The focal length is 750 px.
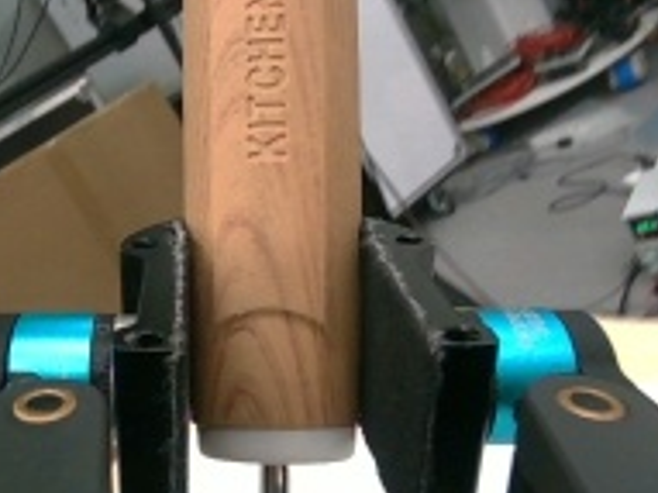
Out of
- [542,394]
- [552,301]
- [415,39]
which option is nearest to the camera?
[542,394]

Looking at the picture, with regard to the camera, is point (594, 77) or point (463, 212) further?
point (594, 77)

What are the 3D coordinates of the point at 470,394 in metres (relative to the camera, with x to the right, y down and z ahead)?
(0.014, 0.015, 0.080)

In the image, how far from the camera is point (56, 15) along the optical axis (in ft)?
8.191

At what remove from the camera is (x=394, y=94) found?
2693 mm

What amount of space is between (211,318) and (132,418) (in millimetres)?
31

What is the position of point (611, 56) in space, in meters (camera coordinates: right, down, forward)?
(0.919, -0.631, 2.706)

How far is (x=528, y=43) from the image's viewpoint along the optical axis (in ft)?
9.225

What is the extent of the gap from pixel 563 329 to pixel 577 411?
20 mm

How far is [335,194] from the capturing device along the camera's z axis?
11.1 centimetres

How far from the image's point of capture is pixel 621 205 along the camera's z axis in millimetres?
2066

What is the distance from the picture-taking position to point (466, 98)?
9.711ft

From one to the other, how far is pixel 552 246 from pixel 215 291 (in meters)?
2.028

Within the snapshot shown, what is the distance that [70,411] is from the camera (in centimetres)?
6.5

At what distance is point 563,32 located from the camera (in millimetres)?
2775

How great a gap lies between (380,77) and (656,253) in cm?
124.2

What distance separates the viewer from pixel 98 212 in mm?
2077

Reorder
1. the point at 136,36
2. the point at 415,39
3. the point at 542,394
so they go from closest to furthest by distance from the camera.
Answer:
the point at 542,394, the point at 136,36, the point at 415,39

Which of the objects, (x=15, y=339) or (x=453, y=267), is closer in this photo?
(x=15, y=339)

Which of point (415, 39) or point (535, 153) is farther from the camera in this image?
point (415, 39)

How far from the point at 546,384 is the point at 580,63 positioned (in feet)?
9.409

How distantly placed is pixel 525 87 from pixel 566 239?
94.3 centimetres

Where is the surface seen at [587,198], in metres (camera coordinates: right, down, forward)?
(0.681, -0.129, 2.182)
